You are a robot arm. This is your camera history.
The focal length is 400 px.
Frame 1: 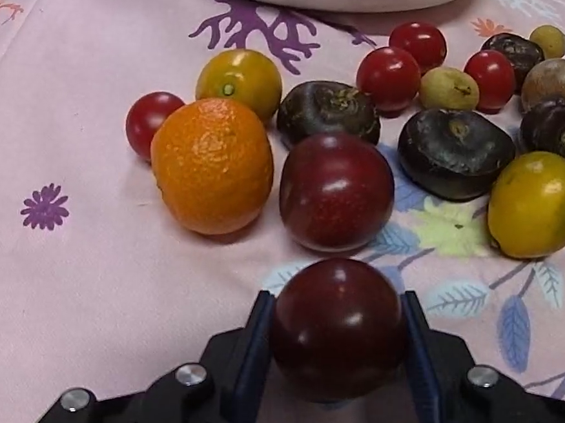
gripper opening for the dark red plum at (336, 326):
0.035 m
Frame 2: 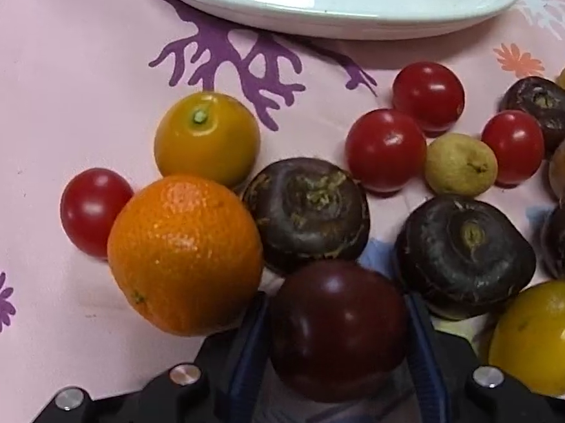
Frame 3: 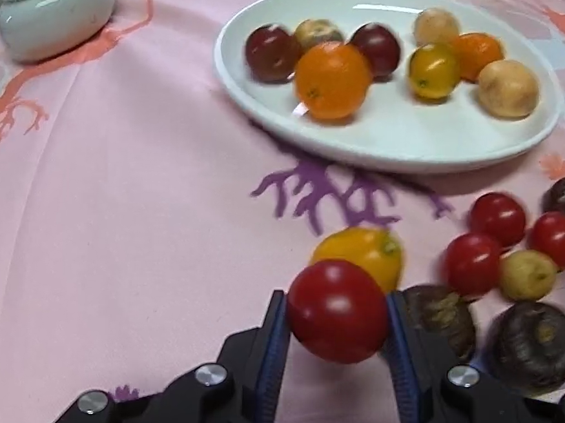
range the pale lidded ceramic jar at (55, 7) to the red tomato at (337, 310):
0.375 m
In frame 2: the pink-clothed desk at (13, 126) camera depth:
0.143 m
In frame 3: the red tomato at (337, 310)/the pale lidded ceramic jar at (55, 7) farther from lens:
The pale lidded ceramic jar
